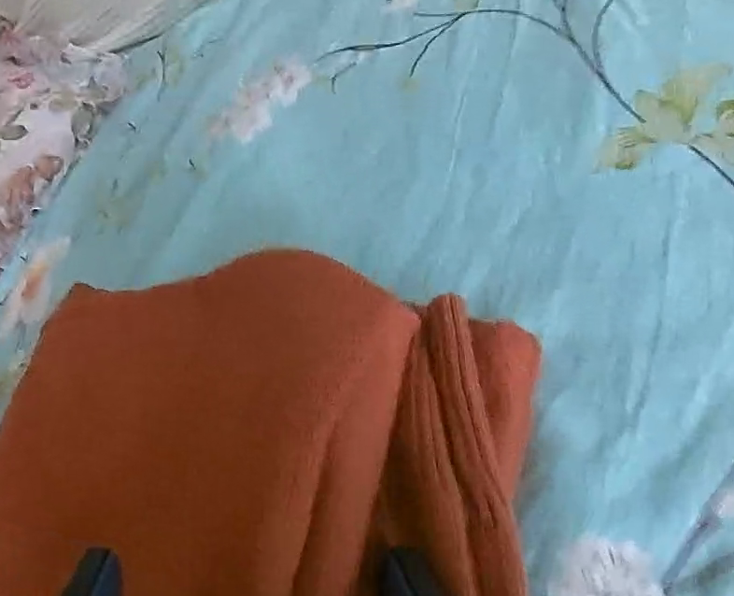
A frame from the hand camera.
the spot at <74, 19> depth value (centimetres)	49.9
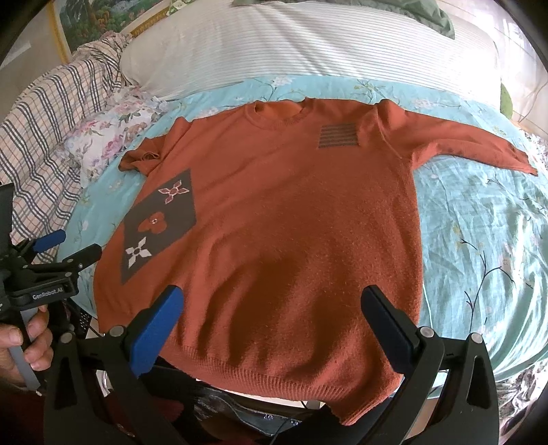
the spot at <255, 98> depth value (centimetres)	50.0
